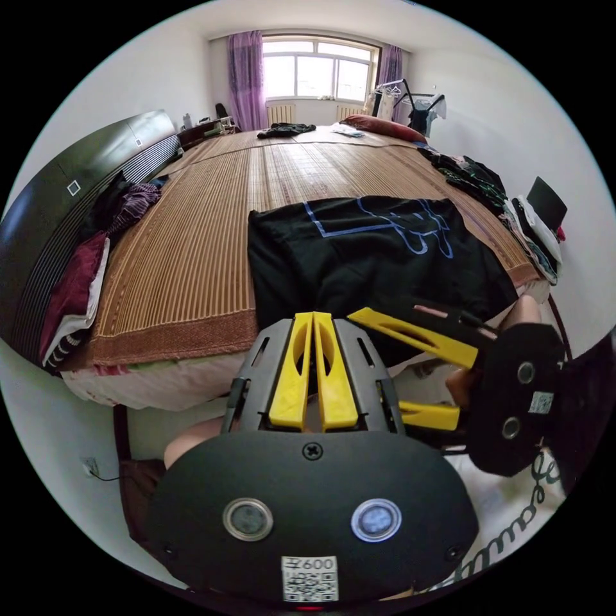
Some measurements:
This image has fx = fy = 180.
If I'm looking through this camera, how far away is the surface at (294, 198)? 0.509 meters
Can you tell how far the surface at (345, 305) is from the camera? 0.295 meters
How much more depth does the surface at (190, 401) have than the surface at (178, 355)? 0.075 meters
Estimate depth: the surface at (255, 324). 0.302 meters
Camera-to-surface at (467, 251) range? 0.403 meters
